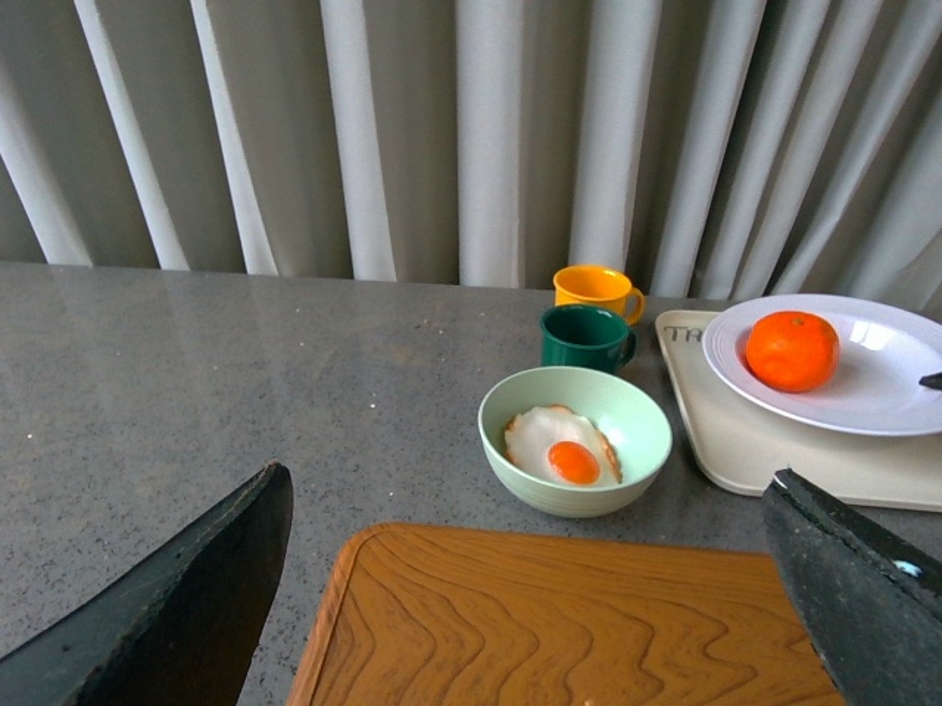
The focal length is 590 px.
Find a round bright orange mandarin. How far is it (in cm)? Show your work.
Pixel: (792, 346)
Opposite edges: (792, 311), (792, 391)
Apparent size = 391 - 311 = 80 px
True size ≈ 7.2 cm
Depth = focal length · true size / apparent size = 590 · 7.2 / 80 = 53.1 cm
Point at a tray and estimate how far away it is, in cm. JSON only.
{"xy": [741, 441], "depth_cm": 47.1}
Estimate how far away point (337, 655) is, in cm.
30.4
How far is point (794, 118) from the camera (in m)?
0.567
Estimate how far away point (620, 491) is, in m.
0.350
